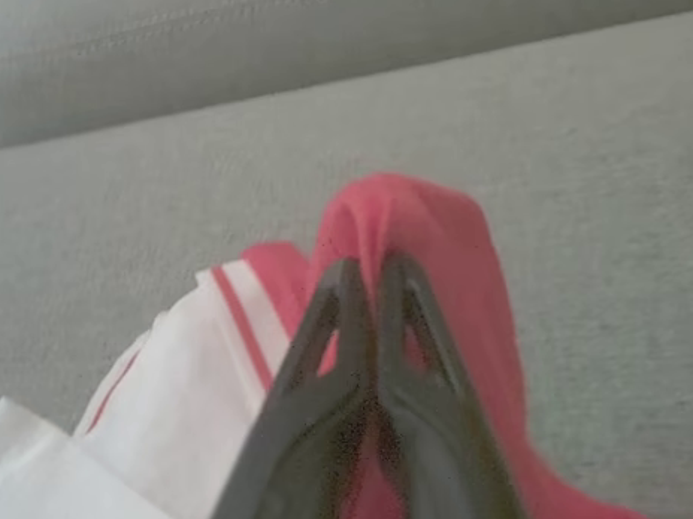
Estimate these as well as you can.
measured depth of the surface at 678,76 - 0.25 m
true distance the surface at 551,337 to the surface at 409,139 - 0.11 m
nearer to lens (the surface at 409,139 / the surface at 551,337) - the surface at 551,337
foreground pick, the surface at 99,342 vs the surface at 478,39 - the surface at 99,342
